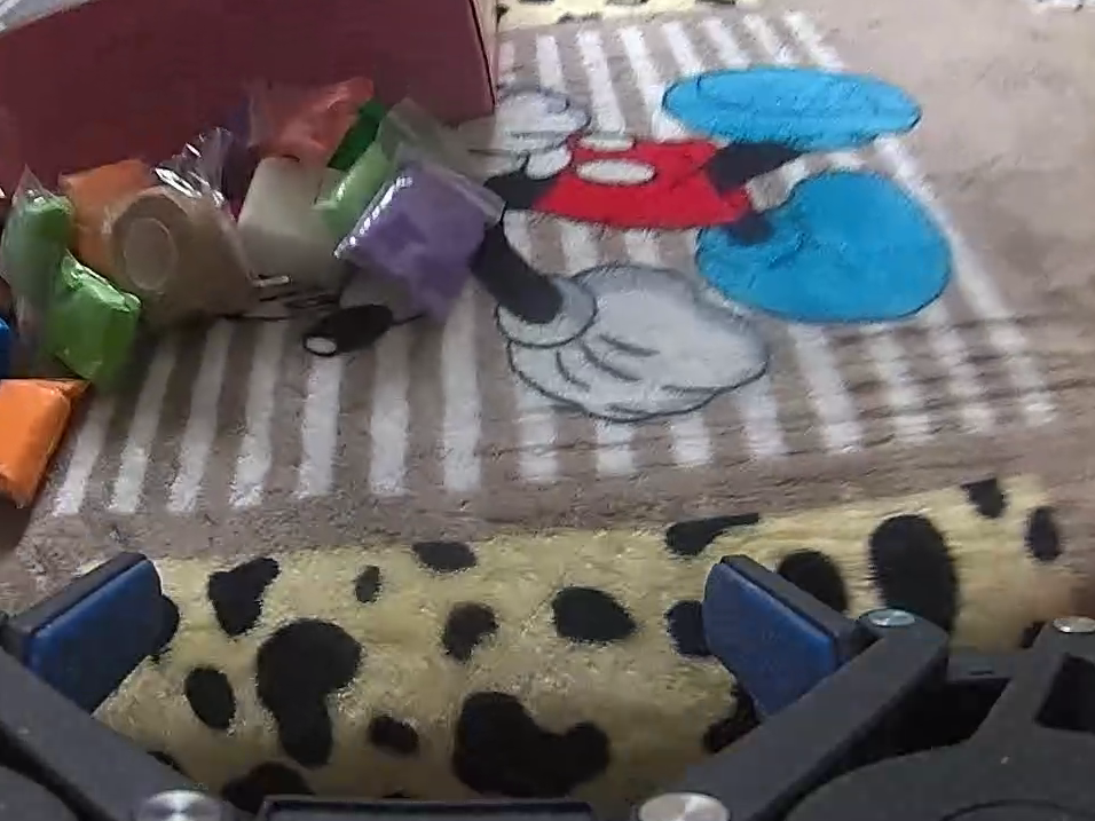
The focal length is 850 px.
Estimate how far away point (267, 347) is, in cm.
31.3
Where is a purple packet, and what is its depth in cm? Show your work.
Pixel: (422, 231)
Endpoints: (376, 198), (472, 265)
Span in the image = √((472 - 376)² + (265 - 198)²) = 117 px
Actual span ≈ 4.3 cm
Depth = focal length × actual span / span in the image = 850 × 4.3 / 117 = 31.2 cm
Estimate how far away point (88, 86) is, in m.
0.376
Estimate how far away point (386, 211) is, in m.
0.301
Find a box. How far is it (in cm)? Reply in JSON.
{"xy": [245, 17], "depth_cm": 35.8}
